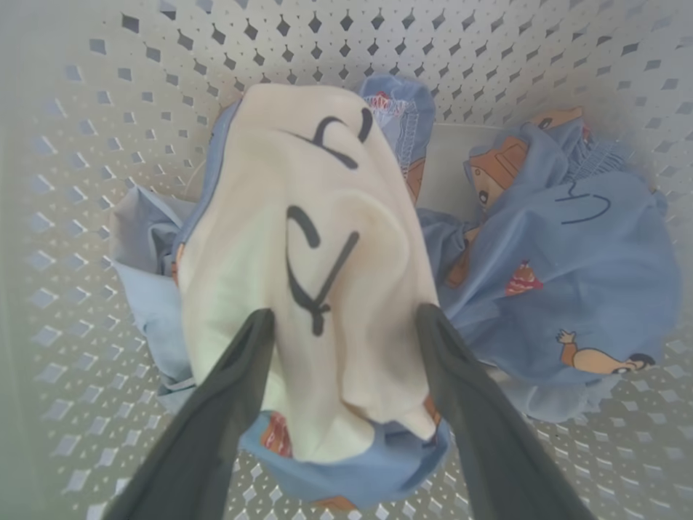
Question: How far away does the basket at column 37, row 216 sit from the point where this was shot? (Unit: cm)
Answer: 11.1 centimetres

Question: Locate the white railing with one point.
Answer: not in frame

